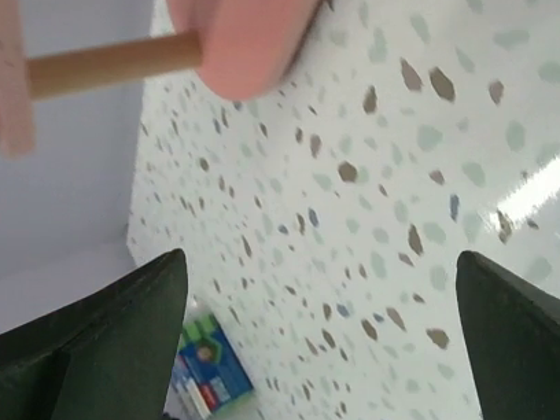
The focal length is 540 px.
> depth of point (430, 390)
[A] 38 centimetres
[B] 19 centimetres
[A] 38 centimetres
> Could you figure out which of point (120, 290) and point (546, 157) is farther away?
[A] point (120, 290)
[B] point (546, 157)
[B] point (546, 157)
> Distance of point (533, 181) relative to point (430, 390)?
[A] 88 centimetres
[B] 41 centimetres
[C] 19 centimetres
[C] 19 centimetres
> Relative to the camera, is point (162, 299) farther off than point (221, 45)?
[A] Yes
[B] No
[B] No
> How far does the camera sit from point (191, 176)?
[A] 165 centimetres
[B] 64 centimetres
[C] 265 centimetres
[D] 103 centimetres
[B] 64 centimetres
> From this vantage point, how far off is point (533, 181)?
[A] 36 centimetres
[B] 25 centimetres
[B] 25 centimetres
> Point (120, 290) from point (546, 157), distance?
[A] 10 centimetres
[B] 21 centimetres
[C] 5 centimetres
[B] 21 centimetres
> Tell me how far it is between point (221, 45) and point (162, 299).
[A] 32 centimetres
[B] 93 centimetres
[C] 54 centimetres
[A] 32 centimetres
